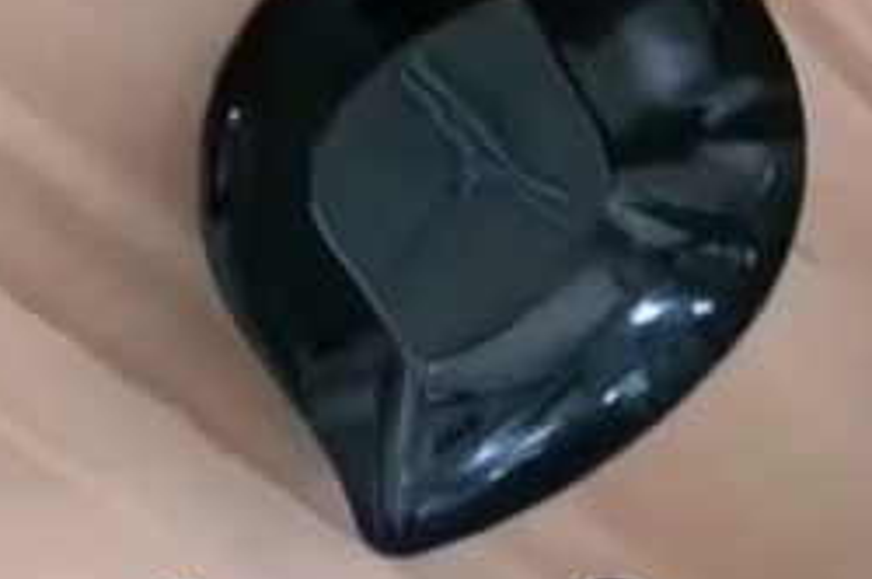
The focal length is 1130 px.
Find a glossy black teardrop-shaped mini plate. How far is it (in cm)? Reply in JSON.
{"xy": [510, 137], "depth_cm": 13.9}
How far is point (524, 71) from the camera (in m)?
0.139
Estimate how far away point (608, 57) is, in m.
0.141
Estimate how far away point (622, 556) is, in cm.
19.7
